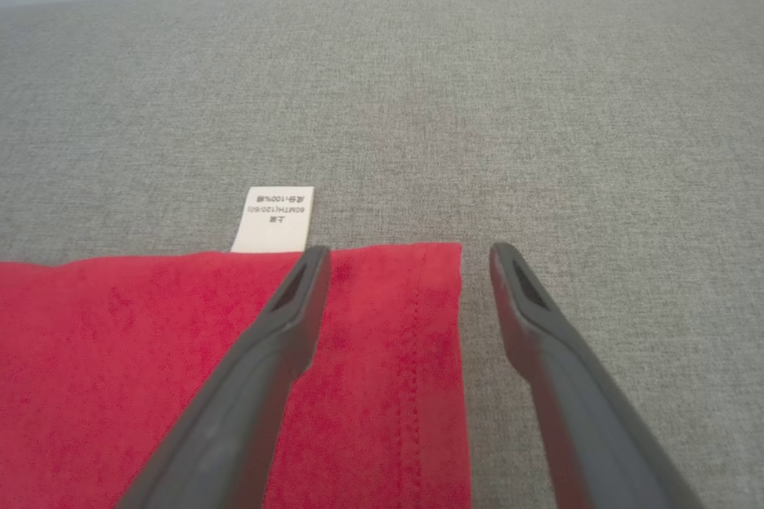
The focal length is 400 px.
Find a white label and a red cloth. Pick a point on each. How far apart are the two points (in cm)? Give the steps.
White label: at (276, 213), depth ≈ 15.3 cm
Red cloth: at (61, 356), depth ≈ 13.0 cm
Gap across the image ≈ 8.1 cm
Depth gap = 15.3 - 13.0 = 2.3 cm
Total distance = √(gap across the image² + depth gap²) = √(8.1² + 2.3²) = 8.4 cm
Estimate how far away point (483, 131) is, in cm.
17.7
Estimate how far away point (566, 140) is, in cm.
17.6
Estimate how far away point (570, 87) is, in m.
0.193
